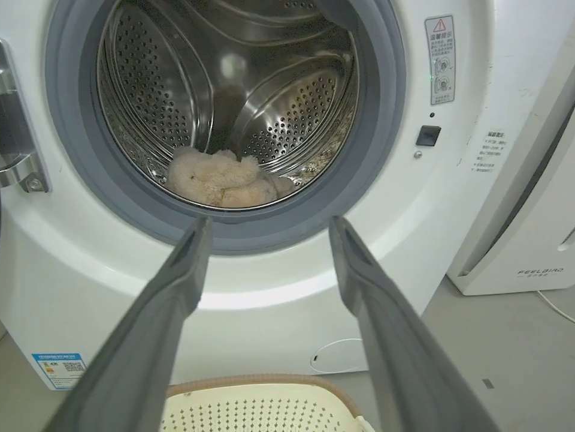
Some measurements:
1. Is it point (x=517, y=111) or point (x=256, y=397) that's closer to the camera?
Point (x=517, y=111)
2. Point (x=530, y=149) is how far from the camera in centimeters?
59.1 cm
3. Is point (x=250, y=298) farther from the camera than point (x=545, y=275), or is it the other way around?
Point (x=545, y=275)
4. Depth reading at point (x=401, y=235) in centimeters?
37.9 cm
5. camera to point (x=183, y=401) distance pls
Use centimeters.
39.0 cm
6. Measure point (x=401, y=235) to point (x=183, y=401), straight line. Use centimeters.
36.2 cm
